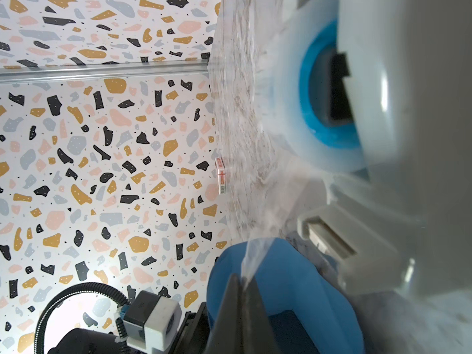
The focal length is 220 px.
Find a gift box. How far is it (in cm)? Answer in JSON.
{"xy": [286, 333], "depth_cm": 21.5}
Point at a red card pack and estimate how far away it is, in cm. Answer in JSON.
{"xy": [221, 174], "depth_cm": 63.7}
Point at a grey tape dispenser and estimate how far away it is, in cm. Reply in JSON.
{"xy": [445, 132], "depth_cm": 5.4}
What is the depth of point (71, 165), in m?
0.71
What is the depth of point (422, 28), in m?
0.05
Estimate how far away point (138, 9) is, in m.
0.48
